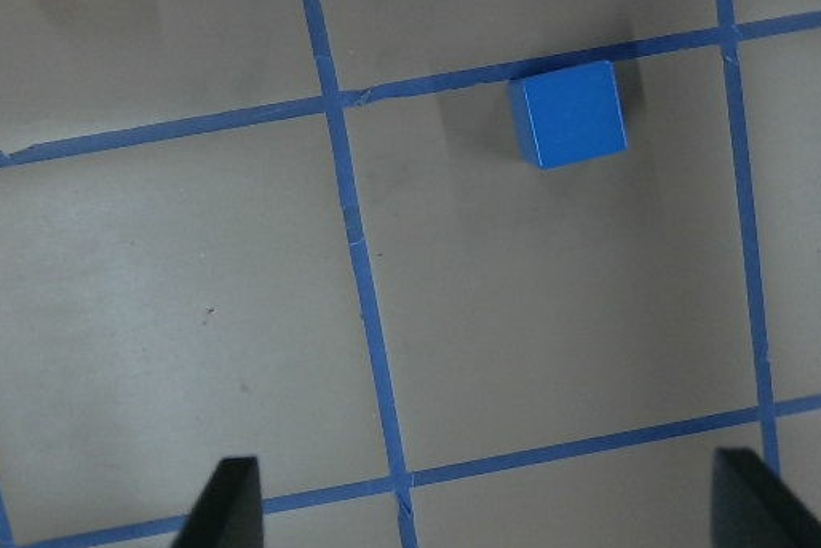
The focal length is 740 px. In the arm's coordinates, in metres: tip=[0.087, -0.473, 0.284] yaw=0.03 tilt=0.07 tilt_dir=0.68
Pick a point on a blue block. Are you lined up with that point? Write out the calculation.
Blue block: at (567, 109)
Spot straight below the gripper: (421, 265)
Error right in the picture ≈ 0.078 m
Error up in the picture ≈ 0.089 m
Picture right, in the arm's axes = (cos(yaw), sin(yaw)) = (cos(0.03), sin(0.03)) = (1.000, 0.030)
Picture up, in the arm's axes = (-sin(yaw), cos(yaw)) = (-0.030, 1.000)
Move = error right × picture right + error up × picture up = 0.078 × (1.000, 0.030) + 0.089 × (-0.030, 1.000) = (0.075, 0.091) m
Goal = tip + move = (0.087, -0.473) + (0.075, 0.091) = (0.162, -0.382) m
Length of the move = √(0.075² + 0.091²) = 0.118 m
Lined up (within 0.02 m)? 0.118 ≥ 0.02, so no
